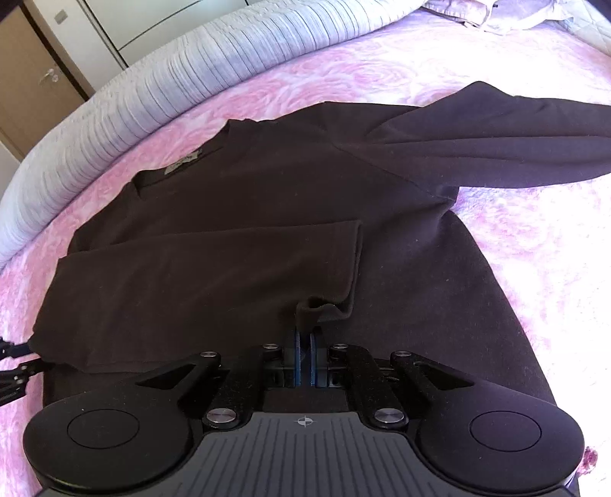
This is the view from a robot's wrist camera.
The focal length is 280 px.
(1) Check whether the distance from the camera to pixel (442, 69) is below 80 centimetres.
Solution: yes
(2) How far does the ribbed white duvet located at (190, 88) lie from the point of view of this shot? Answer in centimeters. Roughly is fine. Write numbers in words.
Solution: forty-two centimetres
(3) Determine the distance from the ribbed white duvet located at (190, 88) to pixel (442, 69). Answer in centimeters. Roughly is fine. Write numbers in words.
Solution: forty-three centimetres
